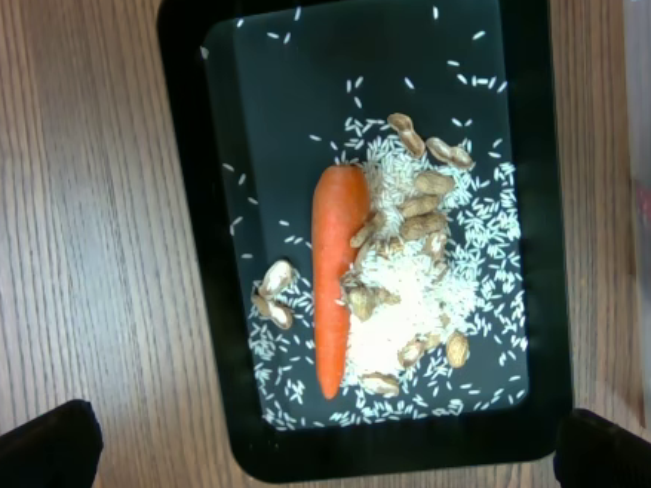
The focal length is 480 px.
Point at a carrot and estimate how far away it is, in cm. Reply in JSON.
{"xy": [343, 196], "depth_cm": 25.5}
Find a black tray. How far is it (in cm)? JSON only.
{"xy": [507, 435], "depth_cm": 29.5}
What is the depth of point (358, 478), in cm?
31.0
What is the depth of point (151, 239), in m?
0.292
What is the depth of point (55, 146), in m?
0.287
